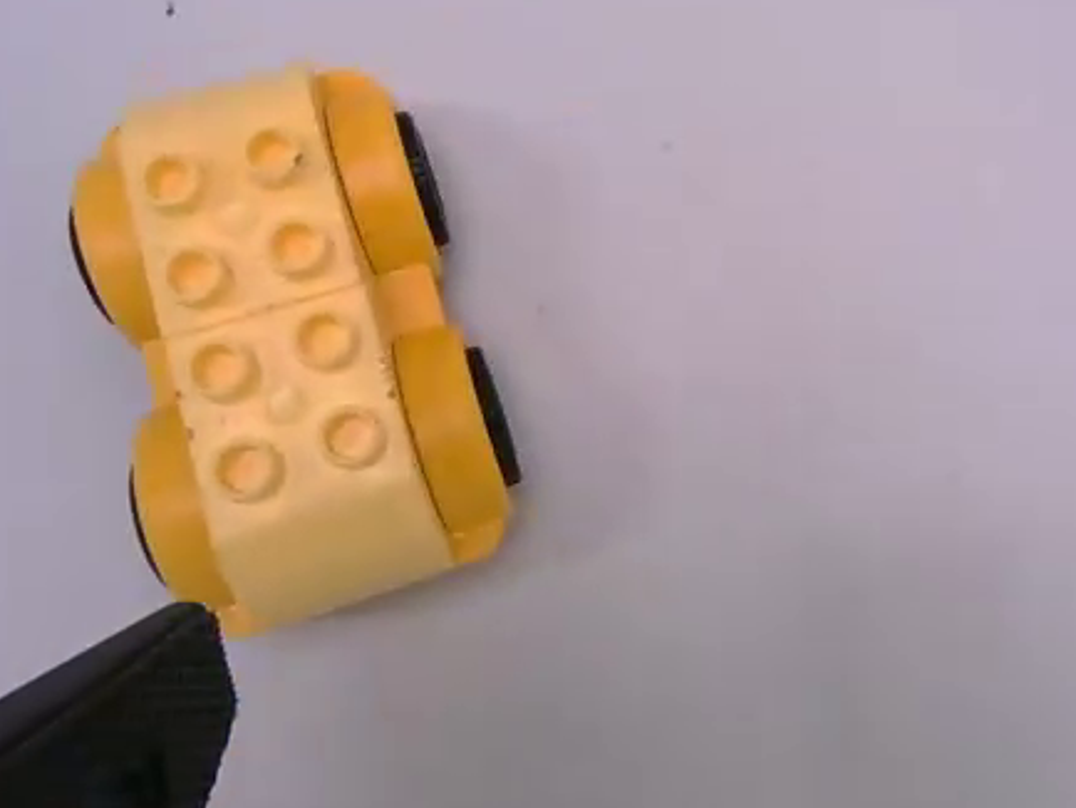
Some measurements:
Question: Please tell me how long the yellow lego block near column 326, row 459 is.
Answer: About 87 mm.

Question: What gripper opening do I need for the yellow lego block near column 326, row 459?
Answer: About 51 mm.

